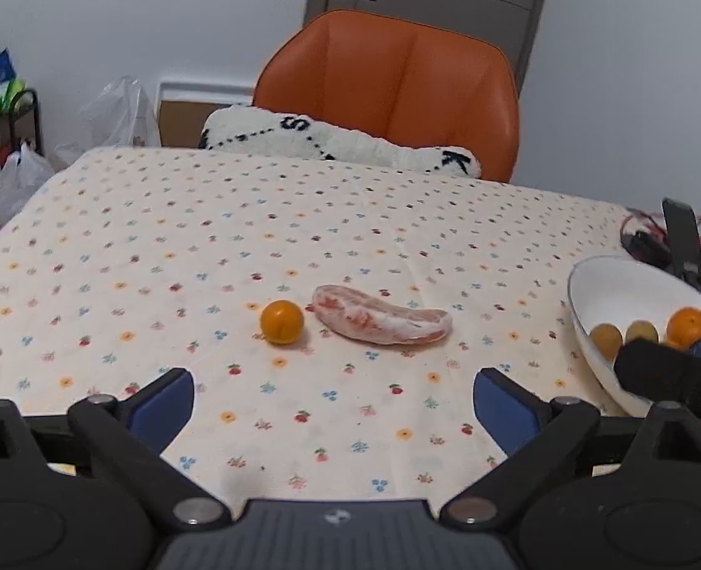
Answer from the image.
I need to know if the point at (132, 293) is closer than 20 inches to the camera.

Yep

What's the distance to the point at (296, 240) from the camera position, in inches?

14.5 inches

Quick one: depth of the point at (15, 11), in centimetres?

118.8 centimetres

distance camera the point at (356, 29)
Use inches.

31.0 inches

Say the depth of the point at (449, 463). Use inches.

8.7 inches

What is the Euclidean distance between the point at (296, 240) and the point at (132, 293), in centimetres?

13.8 centimetres

